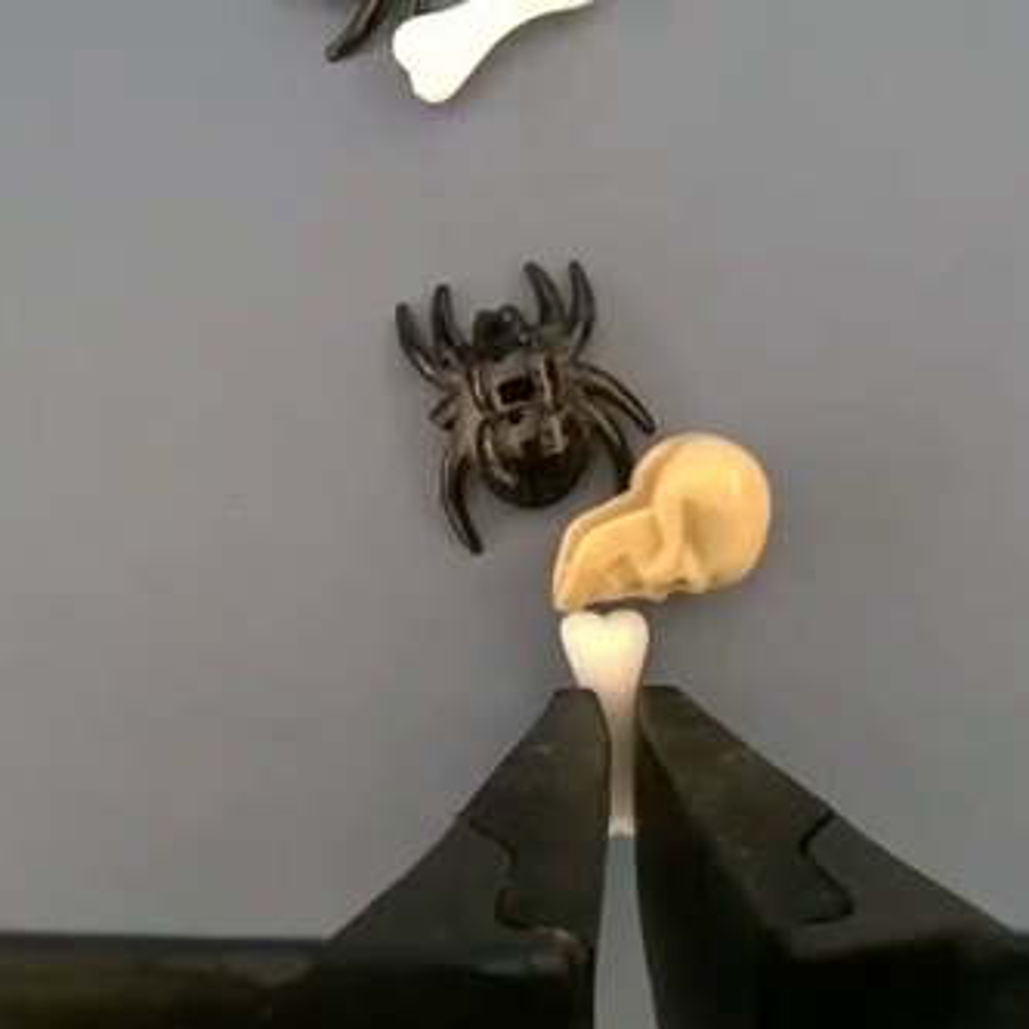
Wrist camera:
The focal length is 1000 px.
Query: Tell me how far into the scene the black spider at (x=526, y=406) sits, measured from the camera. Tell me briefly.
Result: About 11.0 cm.
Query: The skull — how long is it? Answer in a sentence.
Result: It's about 2.1 cm long.
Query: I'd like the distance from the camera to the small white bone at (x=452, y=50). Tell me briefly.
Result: Looks like 11.0 cm.
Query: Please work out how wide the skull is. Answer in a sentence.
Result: I'd say 1.5 cm.
